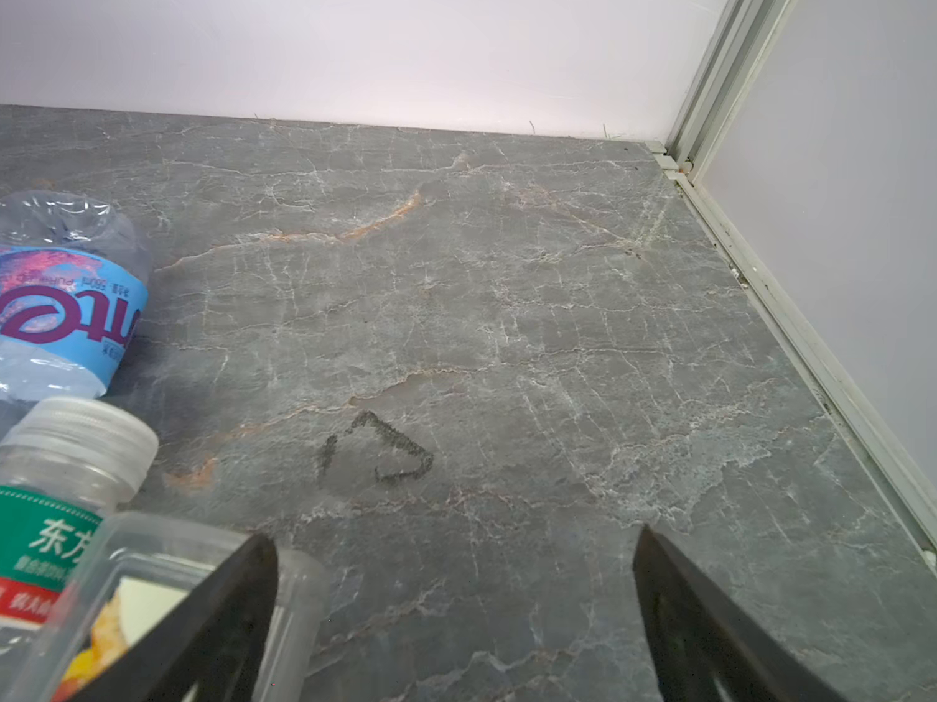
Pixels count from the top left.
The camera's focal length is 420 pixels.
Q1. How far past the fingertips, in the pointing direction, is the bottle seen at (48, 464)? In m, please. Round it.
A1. 0.04

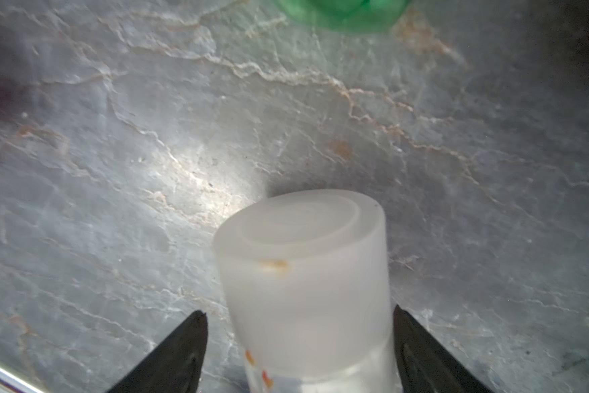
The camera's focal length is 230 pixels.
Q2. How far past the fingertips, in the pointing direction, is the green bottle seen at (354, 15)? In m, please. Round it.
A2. 0.04

